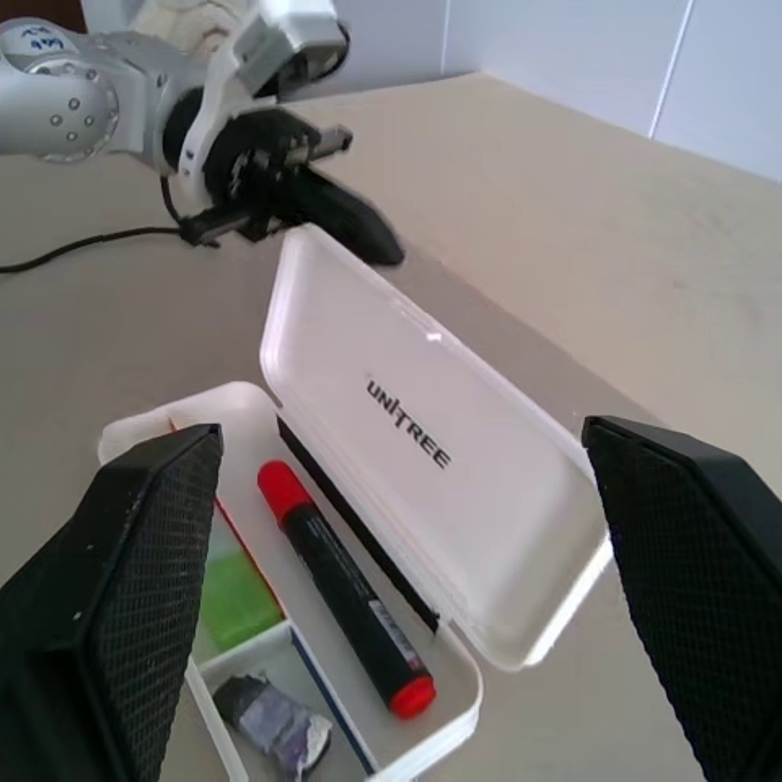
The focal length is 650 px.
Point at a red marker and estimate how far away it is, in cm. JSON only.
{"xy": [393, 667], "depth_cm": 22.5}
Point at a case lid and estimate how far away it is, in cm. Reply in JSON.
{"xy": [470, 484], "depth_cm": 23.1}
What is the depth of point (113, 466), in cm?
8.0
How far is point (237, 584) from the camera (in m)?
0.26
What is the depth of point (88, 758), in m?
0.06
